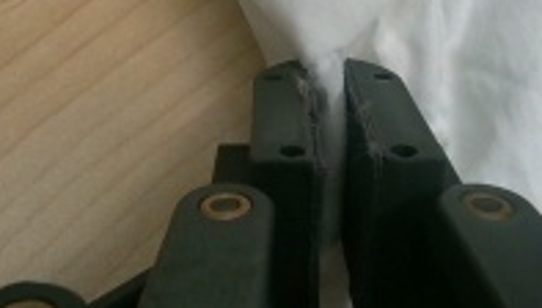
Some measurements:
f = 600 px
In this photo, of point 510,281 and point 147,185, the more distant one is point 147,185.
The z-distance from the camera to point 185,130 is 12cm.
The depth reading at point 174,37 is 12cm.
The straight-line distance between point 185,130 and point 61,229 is 3cm.
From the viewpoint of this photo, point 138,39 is 12cm away.
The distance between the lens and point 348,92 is 9cm.
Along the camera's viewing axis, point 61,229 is 11cm out.
